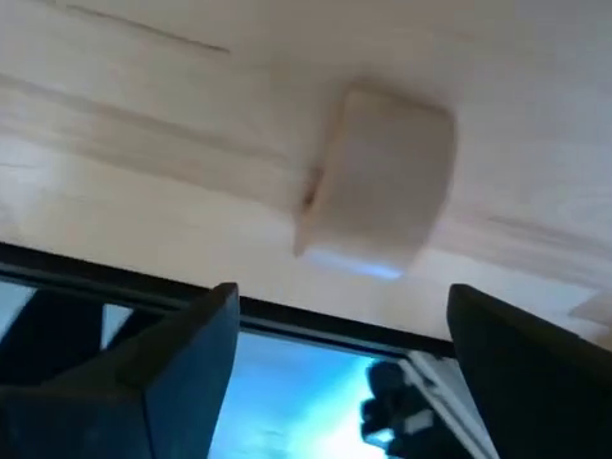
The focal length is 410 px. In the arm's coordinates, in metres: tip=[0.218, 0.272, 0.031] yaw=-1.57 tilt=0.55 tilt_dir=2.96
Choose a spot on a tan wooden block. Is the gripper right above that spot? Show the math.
Tan wooden block: pixel (378, 179)
Where the gripper would land: (353, 238)
Error right in the image ≈ 0.005 m
Error up in the image ≈ 0.015 m
Image right, in the arm's axes = (cos(yaw), sin(yaw)) = (cos(-1.57), sin(-1.57)) = (0.001, -1.000)
Image up, in the arm's axes = (-sin(yaw), cos(yaw)) = (1.000, 0.001)
Move = error right × image right + error up × image up = 0.005 × (0.001, -1.000) + 0.015 × (1.000, 0.001) = (0.015, -0.005) m
New position = tip + move = (0.218, 0.272) + (0.015, -0.005) = (0.233, 0.267) m
Distance to move = √(0.015² + (-0.005)²) = 0.016 m
Lined up (within 0.02 m)? 0.016 < 0.02, so yes
